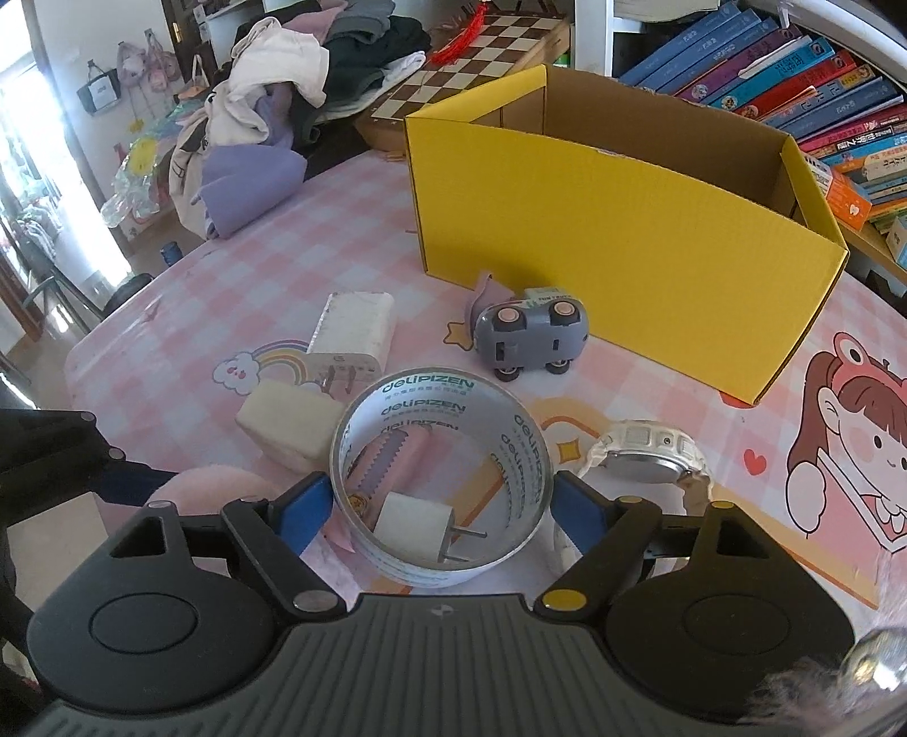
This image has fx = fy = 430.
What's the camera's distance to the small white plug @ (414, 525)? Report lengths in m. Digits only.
0.161
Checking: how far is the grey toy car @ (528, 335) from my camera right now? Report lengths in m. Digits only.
0.208
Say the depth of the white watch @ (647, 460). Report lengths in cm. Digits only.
15.6
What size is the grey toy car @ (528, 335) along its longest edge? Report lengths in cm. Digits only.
6.1
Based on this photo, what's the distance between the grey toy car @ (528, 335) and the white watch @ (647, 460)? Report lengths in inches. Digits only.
3.4
